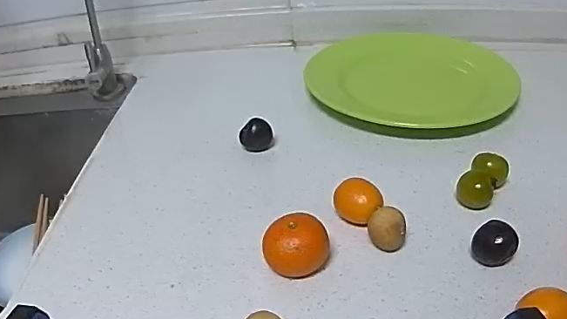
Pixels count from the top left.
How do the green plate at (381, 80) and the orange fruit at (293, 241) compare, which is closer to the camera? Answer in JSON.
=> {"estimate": "orange fruit"}
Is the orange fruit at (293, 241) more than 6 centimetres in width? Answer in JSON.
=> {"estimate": false}
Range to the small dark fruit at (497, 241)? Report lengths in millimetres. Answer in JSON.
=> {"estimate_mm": 310}
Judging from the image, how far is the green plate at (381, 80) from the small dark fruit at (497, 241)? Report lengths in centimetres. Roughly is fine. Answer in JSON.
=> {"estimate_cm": 27}
